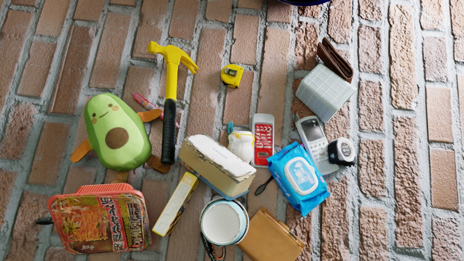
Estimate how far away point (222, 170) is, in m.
0.70
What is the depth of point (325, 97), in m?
0.78
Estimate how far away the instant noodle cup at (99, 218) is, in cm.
69.4
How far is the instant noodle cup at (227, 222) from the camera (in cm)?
68.5
